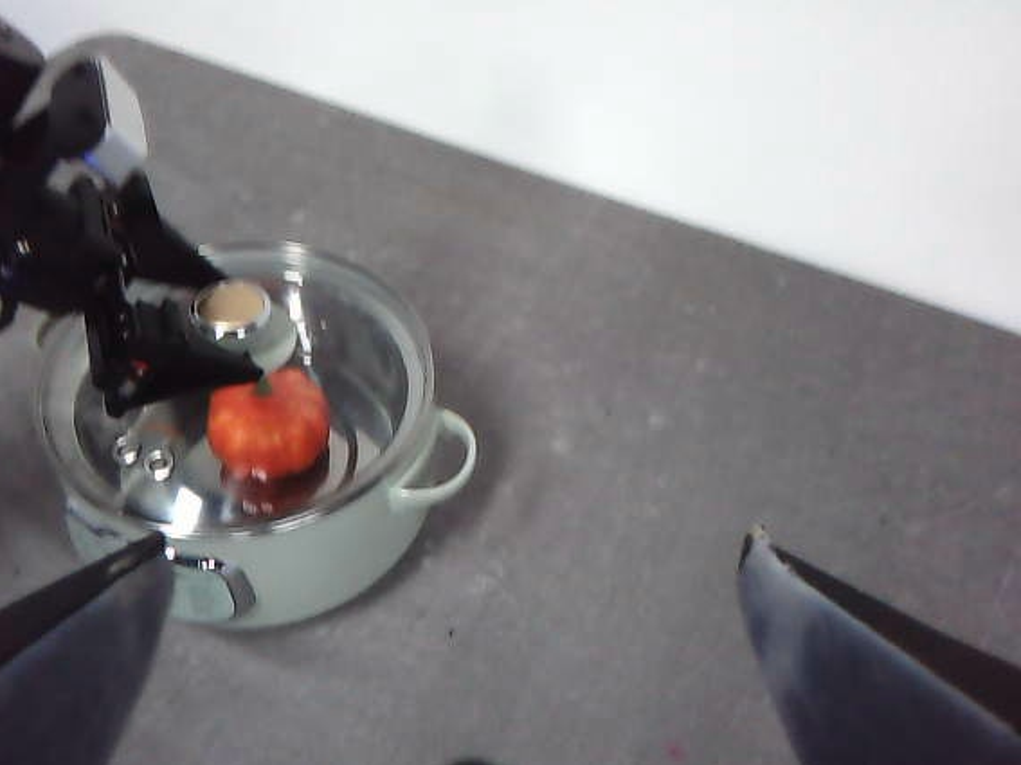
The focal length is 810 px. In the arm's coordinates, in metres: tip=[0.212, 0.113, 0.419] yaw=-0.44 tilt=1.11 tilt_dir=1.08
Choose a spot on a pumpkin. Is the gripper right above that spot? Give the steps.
Pumpkin: at (267, 422)
Going straight down, the gripper lands: below the picture
Offset right in the picture ≈ -0.092 m
Offset up in the picture ≈ 0.272 m
Picture right, in the arm's axes = (cos(yaw), sin(yaw)) = (cos(-0.44), sin(-0.44)) = (0.905, -0.426)
Picture up, in the arm's axes = (-sin(yaw), cos(yaw)) = (0.426, 0.905)
Move = offset right * picture right + offset up * picture up = -0.092 * (0.905, -0.426) + 0.272 * (0.426, 0.905) = (0.033, 0.285) m
Goal = tip + move = (0.212, 0.113) + (0.033, 0.285) = (0.245, 0.398) m
Length of the move = sqrt(0.033^2 + 0.285^2) = 0.287 m
Lined up (within 0.02 m)? 0.287 >= 0.02, so no
